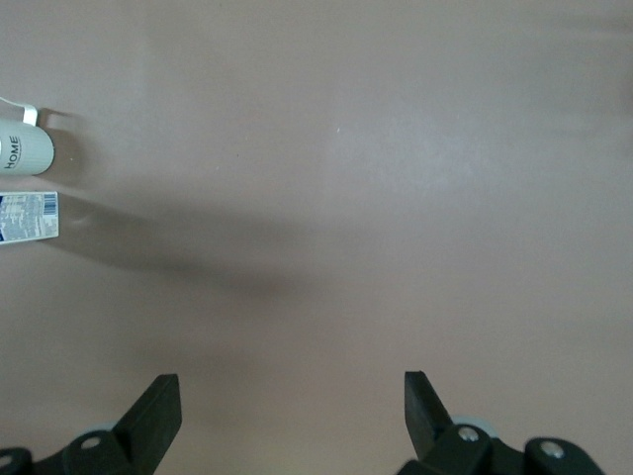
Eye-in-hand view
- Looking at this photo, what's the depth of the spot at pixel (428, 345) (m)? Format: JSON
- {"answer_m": 0.573}
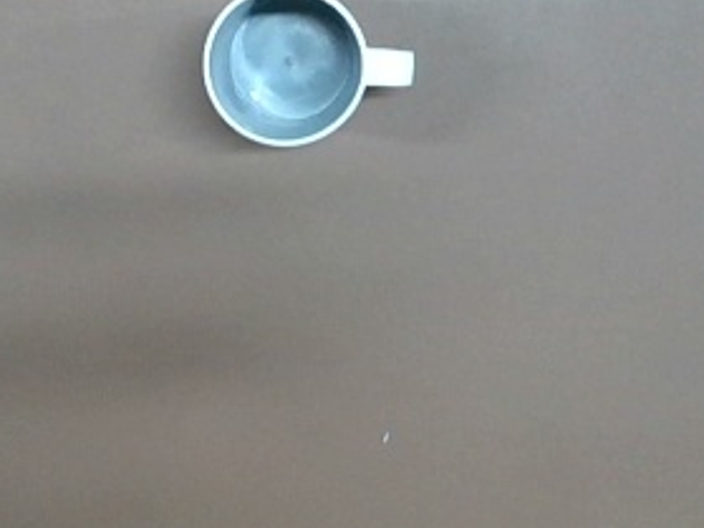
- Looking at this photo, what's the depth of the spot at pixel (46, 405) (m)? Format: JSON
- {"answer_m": 0.628}
